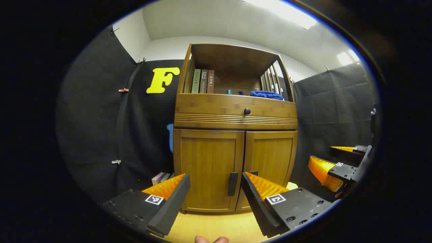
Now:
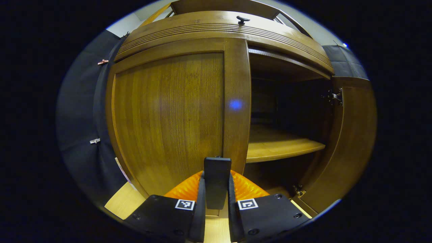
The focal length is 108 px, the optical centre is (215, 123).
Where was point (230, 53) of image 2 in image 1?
[239, 139]
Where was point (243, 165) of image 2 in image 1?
[241, 175]
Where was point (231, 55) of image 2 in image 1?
[239, 141]
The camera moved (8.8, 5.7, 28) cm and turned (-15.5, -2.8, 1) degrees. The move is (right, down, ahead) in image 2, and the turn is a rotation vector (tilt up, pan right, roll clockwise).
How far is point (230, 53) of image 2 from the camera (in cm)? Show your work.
In image 1: (239, 139)
Lens distortion: too large to triangulate
Depth by eye ≈ 10.0 cm
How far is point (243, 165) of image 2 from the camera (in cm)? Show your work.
In image 1: (241, 175)
Lens distortion: too large to triangulate
Depth by eye ≈ 13.5 cm
